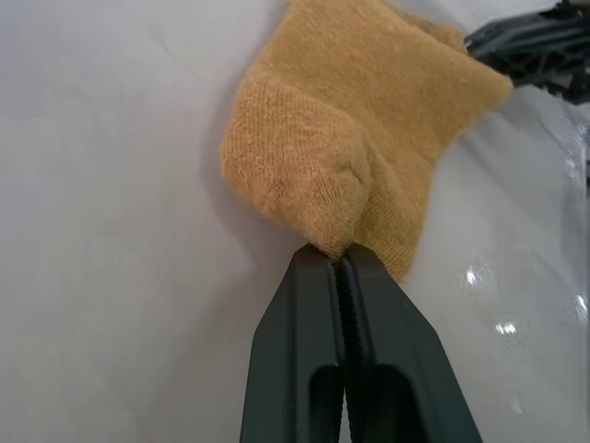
The z-distance from the camera to the spot at [394, 211] is 11.1 centimeters.
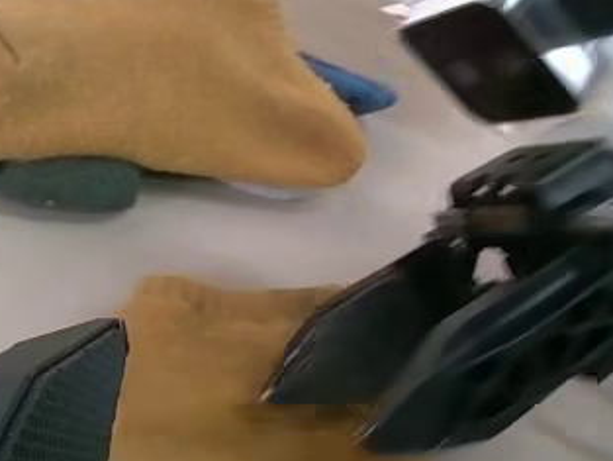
The z-distance from the camera to the spot at [537, 397] is 18.0 centimeters.
